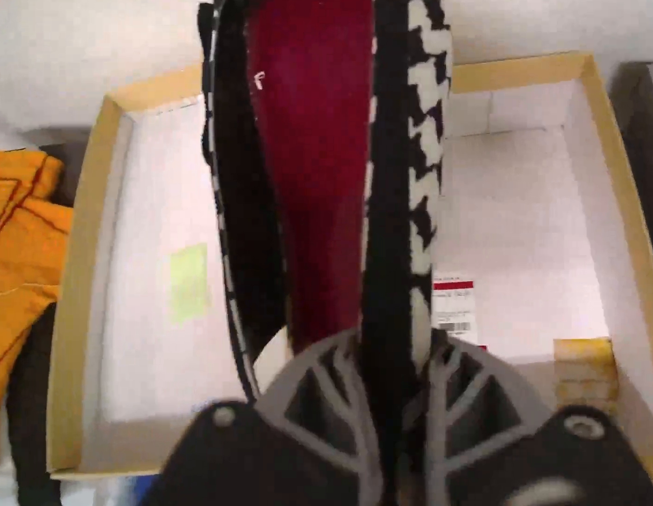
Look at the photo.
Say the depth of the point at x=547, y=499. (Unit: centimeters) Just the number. 6.0
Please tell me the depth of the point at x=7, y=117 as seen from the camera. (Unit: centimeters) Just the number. 46.0
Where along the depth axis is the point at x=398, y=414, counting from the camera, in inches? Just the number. 4.1
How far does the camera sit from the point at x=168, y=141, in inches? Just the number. 14.8
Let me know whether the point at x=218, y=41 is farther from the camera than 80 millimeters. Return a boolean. true
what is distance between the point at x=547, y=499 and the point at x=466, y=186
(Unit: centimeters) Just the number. 33.6
